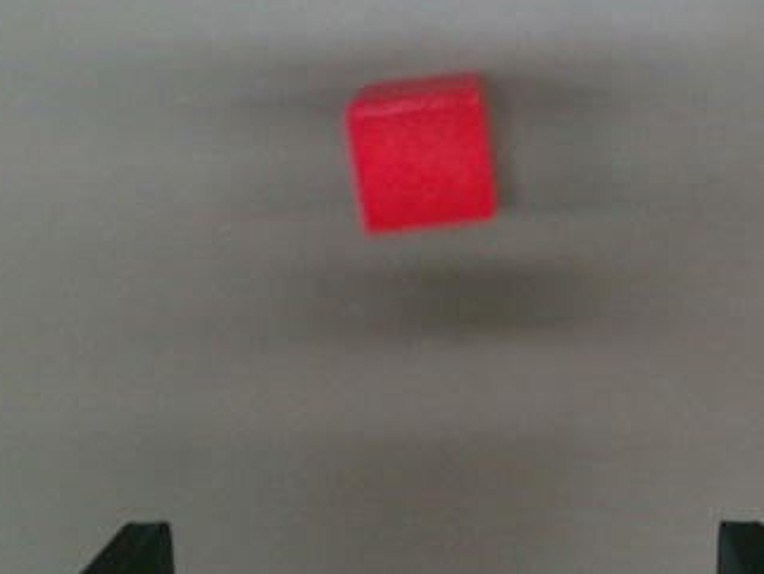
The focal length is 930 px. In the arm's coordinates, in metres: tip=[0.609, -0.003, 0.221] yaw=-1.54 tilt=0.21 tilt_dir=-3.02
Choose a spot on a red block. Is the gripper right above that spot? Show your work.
Red block: pixel (420, 158)
Spot straight below the gripper: (466, 219)
Error right in the image: about -0.016 m
Error up in the image: about 0.024 m
Image right, in the arm's axes = (cos(yaw), sin(yaw)) = (cos(-1.54), sin(-1.54)) = (0.031, -1.000)
Image up, in the arm's axes = (-sin(yaw), cos(yaw)) = (1.000, 0.031)
Move = error right * image right + error up * image up = -0.016 * (0.031, -1.000) + 0.024 * (1.000, 0.031) = (0.024, 0.017) m
Target = tip + move = (0.609, -0.003) + (0.024, 0.017) = (0.633, 0.014) m
Length of the move = sqrt(0.024^2 + 0.017^2) = 0.029 m
Lined up (within 0.02 m)? 0.029 >= 0.02, so no
